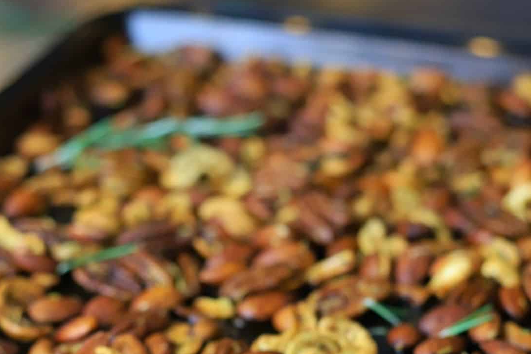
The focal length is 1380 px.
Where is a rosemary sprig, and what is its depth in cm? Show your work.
Position in the image: (147, 134)
Edges: (36, 162), (263, 116)
Size in pixels = √((263 − 36)² + (162 − 116)²) = 232 px
Real size ≈ 9.8 cm
Depth = focal length × real size ÷ size in pixels = 1380 × 9.8 ÷ 232 = 58.3 cm
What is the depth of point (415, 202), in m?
0.531
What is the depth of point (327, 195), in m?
0.534
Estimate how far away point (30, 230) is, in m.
0.516
